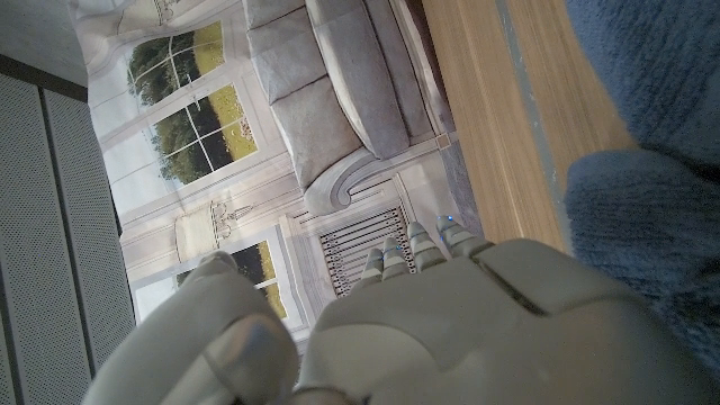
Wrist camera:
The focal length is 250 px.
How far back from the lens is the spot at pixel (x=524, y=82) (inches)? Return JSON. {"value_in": 9.8}
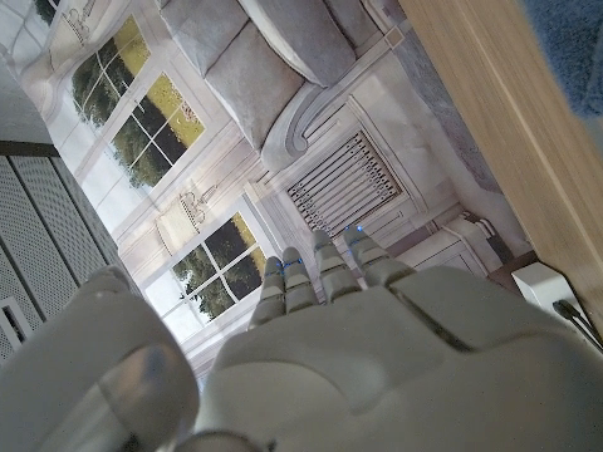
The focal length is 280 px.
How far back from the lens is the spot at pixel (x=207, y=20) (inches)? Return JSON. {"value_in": 22.7}
